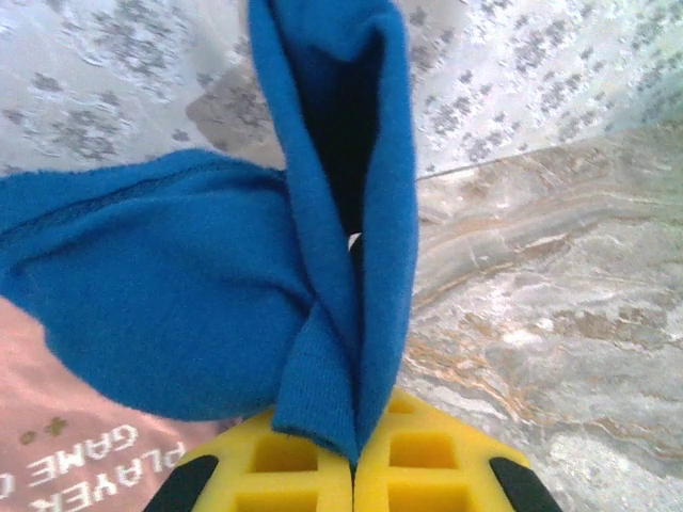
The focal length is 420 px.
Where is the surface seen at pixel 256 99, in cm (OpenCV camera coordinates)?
(-6.5, -11.3, 30.0)

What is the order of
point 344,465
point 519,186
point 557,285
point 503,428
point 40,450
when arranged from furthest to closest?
point 519,186 → point 557,285 → point 503,428 → point 40,450 → point 344,465

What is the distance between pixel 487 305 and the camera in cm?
42.0

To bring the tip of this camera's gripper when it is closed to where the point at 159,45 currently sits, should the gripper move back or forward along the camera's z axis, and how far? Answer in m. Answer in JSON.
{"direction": "forward", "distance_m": 0.147}

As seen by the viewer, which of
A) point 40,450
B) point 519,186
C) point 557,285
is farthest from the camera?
point 519,186

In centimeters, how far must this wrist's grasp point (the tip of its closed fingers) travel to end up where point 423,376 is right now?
31.6

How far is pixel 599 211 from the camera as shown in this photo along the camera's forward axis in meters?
0.469

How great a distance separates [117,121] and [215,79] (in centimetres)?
7.2

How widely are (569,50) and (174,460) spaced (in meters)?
0.425

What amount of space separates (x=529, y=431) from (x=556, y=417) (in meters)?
0.030

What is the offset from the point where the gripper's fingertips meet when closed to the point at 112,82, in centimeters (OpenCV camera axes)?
(-14.4, -14.1, 16.0)

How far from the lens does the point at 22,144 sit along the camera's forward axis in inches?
10.78

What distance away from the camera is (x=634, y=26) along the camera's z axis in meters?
0.347

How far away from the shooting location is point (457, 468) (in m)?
0.061

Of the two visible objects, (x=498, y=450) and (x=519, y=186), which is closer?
(x=498, y=450)

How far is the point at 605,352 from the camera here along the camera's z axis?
407 millimetres

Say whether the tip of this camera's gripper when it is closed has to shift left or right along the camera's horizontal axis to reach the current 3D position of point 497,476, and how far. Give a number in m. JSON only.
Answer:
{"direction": "right", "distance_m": 0.020}

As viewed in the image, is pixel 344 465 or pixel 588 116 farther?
pixel 588 116

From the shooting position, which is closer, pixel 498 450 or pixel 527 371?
pixel 498 450

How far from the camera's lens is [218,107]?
29.4 cm

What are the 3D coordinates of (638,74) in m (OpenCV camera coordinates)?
(0.293, -0.183, 0.415)

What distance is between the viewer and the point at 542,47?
337mm

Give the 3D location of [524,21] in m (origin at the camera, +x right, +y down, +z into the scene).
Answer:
(0.132, -0.174, 0.307)

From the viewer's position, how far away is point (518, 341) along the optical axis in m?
0.407

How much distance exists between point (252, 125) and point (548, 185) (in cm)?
34.3

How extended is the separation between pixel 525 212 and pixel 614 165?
5.41 inches
